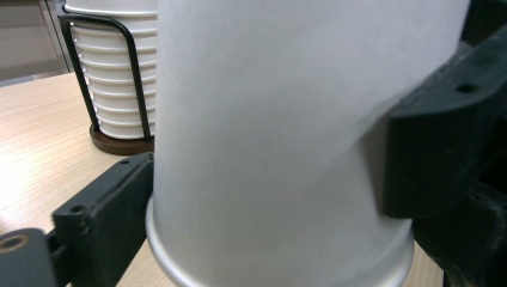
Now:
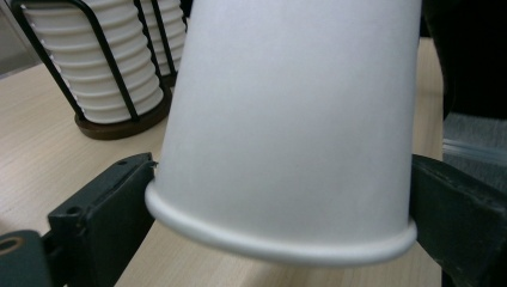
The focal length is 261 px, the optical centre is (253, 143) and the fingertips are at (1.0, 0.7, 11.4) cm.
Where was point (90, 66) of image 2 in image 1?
[117, 83]
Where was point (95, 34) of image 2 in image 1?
[129, 56]
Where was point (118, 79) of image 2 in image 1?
[140, 99]
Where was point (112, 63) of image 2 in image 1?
[139, 85]
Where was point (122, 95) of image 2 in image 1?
[140, 114]
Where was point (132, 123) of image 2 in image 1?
[143, 142]
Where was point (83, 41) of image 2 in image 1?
[116, 60]
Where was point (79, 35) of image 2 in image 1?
[115, 55]
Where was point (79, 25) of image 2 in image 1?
[117, 47]
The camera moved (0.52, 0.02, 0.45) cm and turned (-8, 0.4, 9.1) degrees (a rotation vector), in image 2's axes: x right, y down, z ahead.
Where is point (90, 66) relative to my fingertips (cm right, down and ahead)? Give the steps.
In image 1: (117, 83)
Lens distortion: small
Without the rotation = (117, 83) rotated by (8, -0.4, -9.1) degrees = (98, 67)
Shift in x = 98 - 90 = 8 px, too small to triangulate
Depth ≈ 22.6 cm
Right of the camera ≈ -14.3 cm
Down from the camera ≈ -6.8 cm
From the fingertips = (right, down, depth) - fingertips = (-14.3, -6.8, 22.6) - (1.0, 0.7, 11.4) = (-15.3, -7.5, 11.2) cm
Would closing now pinch that exact spot? no
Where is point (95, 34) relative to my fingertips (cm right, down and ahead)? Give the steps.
In image 1: (129, 56)
Lens distortion: small
Without the rotation = (129, 56) rotated by (8, -0.4, -9.1) degrees = (104, 36)
Shift in x = 104 - 95 = 9 px, too small to triangulate
Depth ≈ 20.9 cm
Right of the camera ≈ -12.9 cm
Down from the camera ≈ -8.9 cm
From the fingertips = (right, down, depth) - fingertips = (-12.9, -8.9, 20.9) - (1.0, 0.7, 11.4) = (-13.9, -9.6, 9.5) cm
Would closing now pinch that exact spot? no
